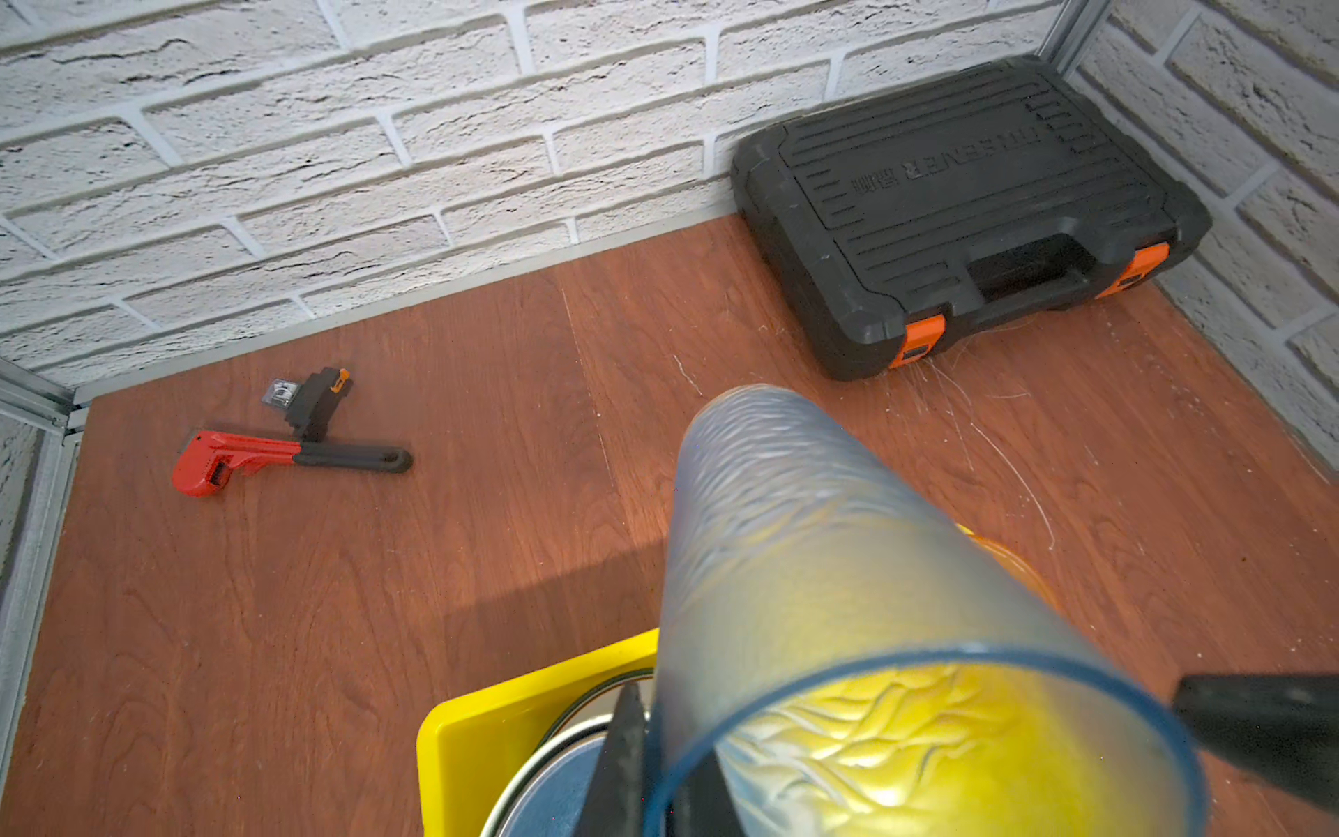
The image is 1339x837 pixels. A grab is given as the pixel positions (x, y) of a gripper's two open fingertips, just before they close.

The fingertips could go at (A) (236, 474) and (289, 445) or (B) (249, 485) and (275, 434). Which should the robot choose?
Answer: B

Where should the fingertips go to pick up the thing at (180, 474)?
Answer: [[282, 426], [308, 490]]

